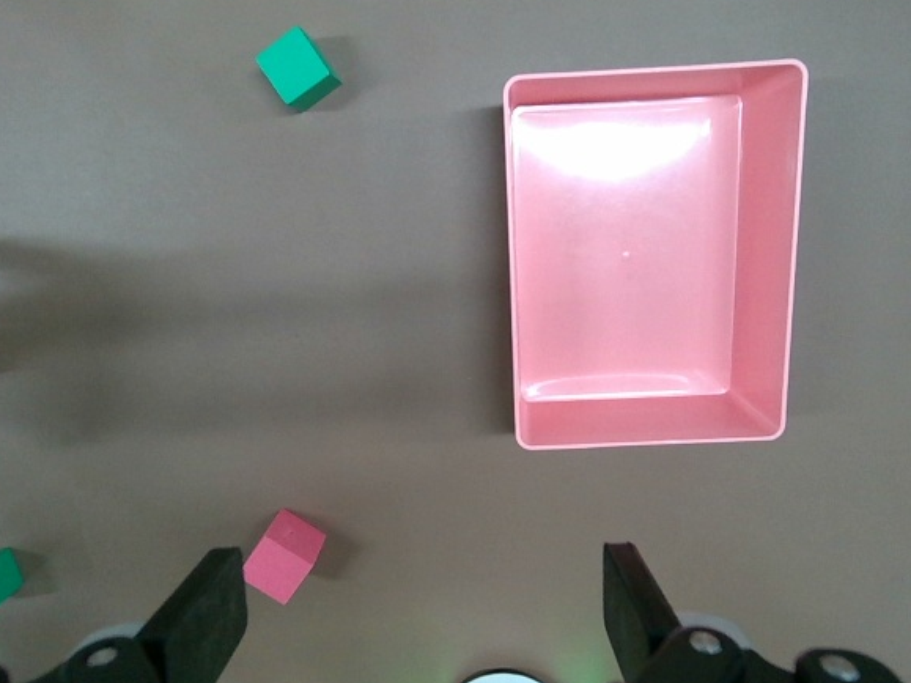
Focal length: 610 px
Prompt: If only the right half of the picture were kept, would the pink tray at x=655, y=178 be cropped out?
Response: No

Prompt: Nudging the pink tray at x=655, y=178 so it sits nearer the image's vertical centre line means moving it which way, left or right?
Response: Left

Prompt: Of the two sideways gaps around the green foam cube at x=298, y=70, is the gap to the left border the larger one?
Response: No

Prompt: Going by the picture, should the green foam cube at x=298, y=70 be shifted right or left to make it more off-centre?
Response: Left

